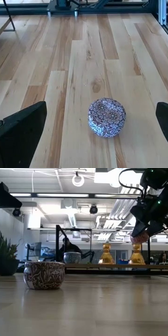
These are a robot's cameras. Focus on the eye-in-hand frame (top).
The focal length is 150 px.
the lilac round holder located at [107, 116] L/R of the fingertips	right
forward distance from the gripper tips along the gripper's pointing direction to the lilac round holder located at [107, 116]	0.115 metres
